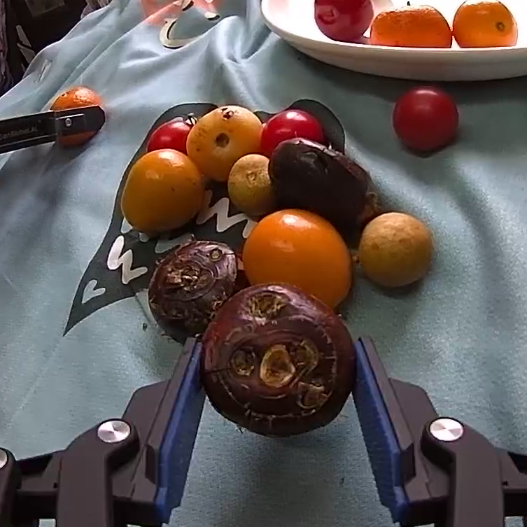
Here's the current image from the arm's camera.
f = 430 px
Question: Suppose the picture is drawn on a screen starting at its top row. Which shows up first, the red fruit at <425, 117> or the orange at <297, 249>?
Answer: The red fruit

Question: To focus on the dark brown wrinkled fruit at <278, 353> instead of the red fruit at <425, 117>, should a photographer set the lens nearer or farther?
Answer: Nearer

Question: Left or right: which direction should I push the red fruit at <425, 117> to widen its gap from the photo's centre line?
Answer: Right

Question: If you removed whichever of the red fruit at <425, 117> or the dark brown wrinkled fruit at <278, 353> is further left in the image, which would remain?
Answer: The red fruit

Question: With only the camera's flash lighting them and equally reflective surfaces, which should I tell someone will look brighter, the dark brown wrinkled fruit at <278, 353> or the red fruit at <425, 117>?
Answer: The dark brown wrinkled fruit

